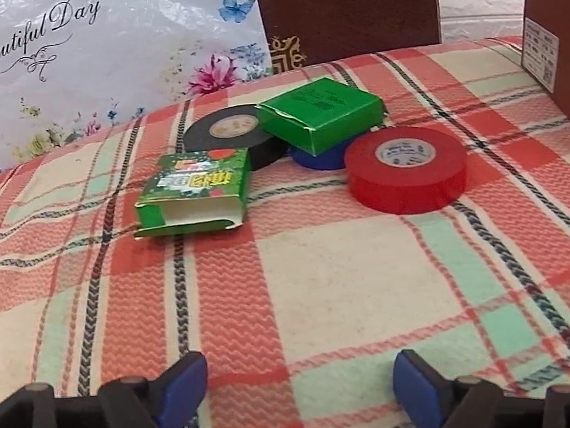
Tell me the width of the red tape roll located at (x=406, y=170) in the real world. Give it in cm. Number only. 6
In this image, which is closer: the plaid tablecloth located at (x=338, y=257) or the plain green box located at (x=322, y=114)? plaid tablecloth
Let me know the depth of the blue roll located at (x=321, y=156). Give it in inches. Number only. 10
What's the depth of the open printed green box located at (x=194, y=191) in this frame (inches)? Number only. 9
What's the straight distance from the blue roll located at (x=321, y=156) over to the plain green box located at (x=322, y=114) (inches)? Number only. 1
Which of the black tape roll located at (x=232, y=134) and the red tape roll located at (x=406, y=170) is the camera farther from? black tape roll
